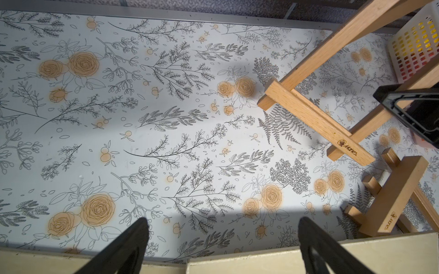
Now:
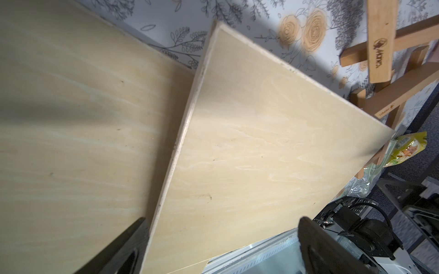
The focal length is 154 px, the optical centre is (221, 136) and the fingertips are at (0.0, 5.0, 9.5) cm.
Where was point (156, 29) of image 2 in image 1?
[169, 251]
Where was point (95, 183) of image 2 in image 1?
out of view
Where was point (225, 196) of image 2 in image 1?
out of view
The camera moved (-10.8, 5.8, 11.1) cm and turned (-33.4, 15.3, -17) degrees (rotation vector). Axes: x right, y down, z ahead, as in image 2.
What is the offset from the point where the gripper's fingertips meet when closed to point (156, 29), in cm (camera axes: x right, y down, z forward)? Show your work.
In image 1: (169, 251)
Lens distortion: small, but non-square pixels can throw off triangulation
Depth ≈ 11.6 cm
Right of the camera ≈ -4.9 cm
Down from the camera ≈ -7.6 cm
Offset = (right, down, depth) - fingertips = (-4.9, -7.6, 11.6) - (0.0, 5.0, 9.5) = (-4.9, -12.6, 2.1) cm
Between the fingers? no
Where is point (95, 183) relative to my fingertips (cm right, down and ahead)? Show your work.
In image 1: out of view, so can't triangulate
Depth ≈ 13.9 cm
Right of the camera = (x - centre x) * depth / focal length = (95 - 221) * 13.9 / 154 = -11.4 cm
Down from the camera = (y - centre y) * depth / focal length = (183 - 136) * 13.9 / 154 = 4.2 cm
Offset = (right, down, depth) - fingertips = (-11.4, 4.2, 13.9) - (0.0, 5.0, 9.5) = (-11.4, -0.8, 4.4) cm
Between the fingers? no
